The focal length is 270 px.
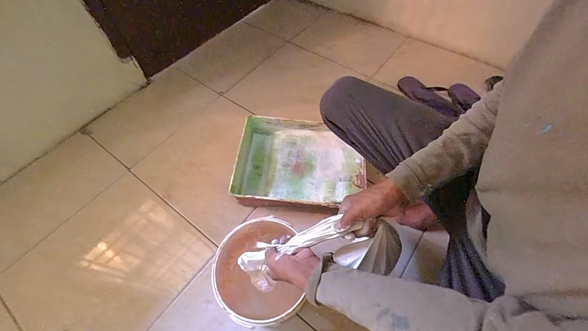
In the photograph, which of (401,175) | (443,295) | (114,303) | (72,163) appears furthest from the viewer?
(72,163)

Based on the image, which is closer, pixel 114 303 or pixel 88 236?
pixel 114 303

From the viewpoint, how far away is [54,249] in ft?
2.353

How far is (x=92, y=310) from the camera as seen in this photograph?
2.070 ft

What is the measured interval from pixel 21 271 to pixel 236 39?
938mm

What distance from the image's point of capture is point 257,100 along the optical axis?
0.986 meters

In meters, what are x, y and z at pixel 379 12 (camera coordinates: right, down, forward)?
(0.355, -0.638, 1.119)

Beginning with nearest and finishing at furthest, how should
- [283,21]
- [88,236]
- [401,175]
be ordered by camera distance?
[401,175] → [88,236] → [283,21]

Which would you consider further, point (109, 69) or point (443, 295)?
point (109, 69)

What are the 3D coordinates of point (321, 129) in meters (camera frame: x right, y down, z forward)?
(0.085, -0.109, 0.825)

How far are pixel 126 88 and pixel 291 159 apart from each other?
0.743 meters

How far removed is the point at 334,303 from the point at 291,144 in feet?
1.780

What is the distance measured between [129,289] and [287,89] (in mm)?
786

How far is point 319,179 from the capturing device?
0.751 meters

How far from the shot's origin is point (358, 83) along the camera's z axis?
0.517 meters

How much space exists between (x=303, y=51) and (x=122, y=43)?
647mm

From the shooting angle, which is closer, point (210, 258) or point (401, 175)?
point (401, 175)

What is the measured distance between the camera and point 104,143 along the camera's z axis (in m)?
0.938

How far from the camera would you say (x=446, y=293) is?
11.90 inches

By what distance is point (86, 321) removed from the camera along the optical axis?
0.619 m

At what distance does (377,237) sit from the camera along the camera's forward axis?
0.437 m

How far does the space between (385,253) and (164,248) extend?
0.552 m

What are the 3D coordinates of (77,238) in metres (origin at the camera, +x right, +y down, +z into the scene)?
(-0.592, 0.200, 0.733)
